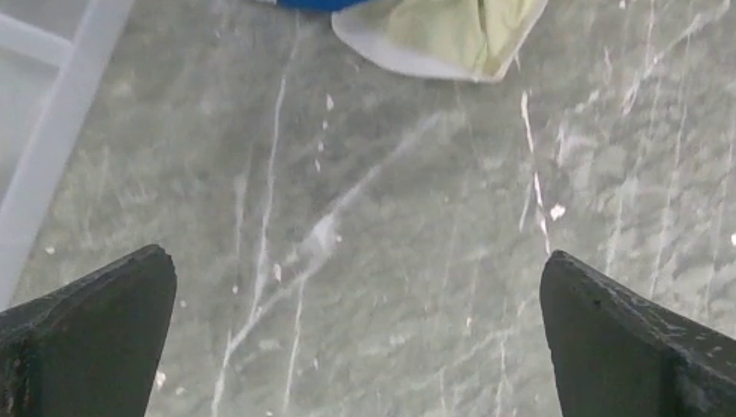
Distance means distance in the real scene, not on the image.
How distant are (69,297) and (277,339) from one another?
7.59 inches

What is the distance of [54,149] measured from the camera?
10.91 inches

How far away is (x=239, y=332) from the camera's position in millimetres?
292

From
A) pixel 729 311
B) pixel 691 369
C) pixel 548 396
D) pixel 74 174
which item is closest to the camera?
pixel 691 369

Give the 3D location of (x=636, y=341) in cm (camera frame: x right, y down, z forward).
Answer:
(3.9, 1.9, 9.3)

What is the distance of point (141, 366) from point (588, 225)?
0.26m

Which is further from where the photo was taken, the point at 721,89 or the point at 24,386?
the point at 721,89

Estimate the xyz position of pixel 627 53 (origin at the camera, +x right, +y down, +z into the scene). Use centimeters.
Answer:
(14.1, -8.5, 34.6)

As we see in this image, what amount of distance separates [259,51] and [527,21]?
12.8 centimetres

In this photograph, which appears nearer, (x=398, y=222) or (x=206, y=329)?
(x=206, y=329)

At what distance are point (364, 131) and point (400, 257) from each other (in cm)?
6.3

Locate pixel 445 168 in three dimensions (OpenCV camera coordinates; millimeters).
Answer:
(38, -20, 319)

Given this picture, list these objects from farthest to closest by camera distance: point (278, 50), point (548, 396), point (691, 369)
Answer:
point (548, 396), point (278, 50), point (691, 369)

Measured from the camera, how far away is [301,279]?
300 mm

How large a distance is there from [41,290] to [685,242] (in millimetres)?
319

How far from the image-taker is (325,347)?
301 mm

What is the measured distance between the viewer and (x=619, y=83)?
0.34 m

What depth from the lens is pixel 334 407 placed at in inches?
11.86

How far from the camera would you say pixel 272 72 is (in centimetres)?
30.1

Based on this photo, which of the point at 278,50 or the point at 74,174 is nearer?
the point at 74,174

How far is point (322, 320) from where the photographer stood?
30.2cm

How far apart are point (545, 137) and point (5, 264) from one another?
257mm

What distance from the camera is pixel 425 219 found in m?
0.32
